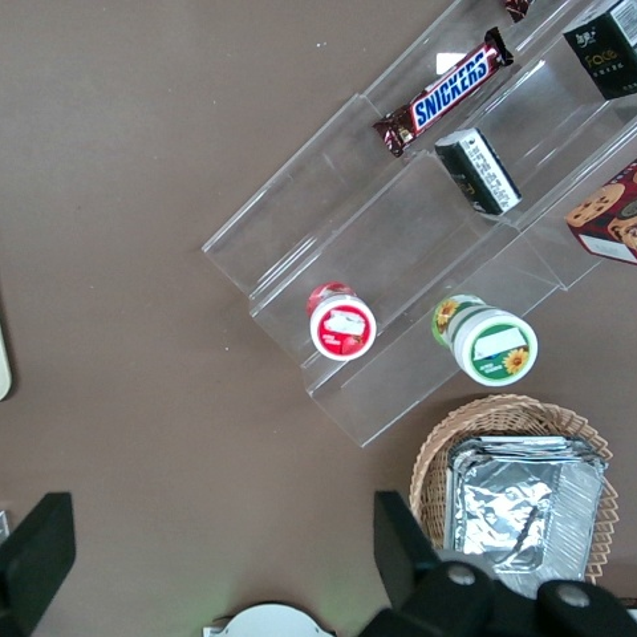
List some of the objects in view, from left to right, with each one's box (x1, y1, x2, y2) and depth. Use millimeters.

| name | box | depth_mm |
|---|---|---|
| clear plastic bin | [203, 0, 585, 295] | 552 |
| white and red container | [307, 281, 377, 361] | 393 |
| chocolate candy bar | [374, 28, 514, 157] | 474 |
| wicker basket | [410, 394, 618, 583] | 607 |
| white and green container | [431, 295, 537, 386] | 370 |
| small black box | [435, 129, 522, 215] | 408 |

